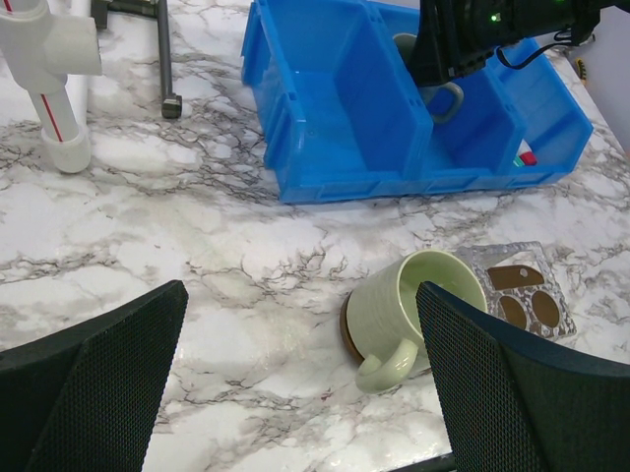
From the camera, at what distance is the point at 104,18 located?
0.46m

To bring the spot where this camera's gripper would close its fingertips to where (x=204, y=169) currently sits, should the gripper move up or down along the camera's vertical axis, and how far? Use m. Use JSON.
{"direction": "up", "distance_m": 0.099}

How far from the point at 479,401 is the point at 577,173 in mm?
746

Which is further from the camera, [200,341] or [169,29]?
[169,29]

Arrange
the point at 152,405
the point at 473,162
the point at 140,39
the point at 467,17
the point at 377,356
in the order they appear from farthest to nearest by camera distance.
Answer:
the point at 473,162 → the point at 140,39 → the point at 467,17 → the point at 377,356 → the point at 152,405

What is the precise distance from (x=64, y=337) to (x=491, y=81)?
1.820 feet

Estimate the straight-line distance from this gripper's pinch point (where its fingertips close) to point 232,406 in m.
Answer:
0.24

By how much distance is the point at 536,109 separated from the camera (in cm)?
60.7

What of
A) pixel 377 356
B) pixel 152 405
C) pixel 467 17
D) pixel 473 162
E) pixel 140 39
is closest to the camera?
pixel 152 405

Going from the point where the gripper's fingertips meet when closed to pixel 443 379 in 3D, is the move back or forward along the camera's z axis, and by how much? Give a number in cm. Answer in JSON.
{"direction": "back", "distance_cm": 2.8}

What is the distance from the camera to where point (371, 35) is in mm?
472

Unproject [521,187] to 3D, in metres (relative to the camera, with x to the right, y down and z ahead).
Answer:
(0.316, -0.083, 0.596)

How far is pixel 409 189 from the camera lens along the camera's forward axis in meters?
0.48

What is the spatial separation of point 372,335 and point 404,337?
0.04 meters

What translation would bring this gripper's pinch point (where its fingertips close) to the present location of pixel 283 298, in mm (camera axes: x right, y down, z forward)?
(-29, 40, 248)

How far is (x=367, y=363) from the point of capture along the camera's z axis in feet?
1.11

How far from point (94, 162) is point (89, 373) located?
14.51 inches

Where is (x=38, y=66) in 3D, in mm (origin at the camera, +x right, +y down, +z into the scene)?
(-192, -120, 262)

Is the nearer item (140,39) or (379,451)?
(379,451)

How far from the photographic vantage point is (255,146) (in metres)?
0.47

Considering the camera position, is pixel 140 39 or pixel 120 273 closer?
pixel 120 273

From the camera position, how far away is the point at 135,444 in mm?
109

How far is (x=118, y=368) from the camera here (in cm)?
10.1

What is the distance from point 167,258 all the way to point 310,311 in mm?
152

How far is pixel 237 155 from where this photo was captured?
455mm

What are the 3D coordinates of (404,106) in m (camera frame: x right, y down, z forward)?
(0.096, -0.150, 0.431)

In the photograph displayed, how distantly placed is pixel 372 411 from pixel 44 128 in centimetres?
39.1
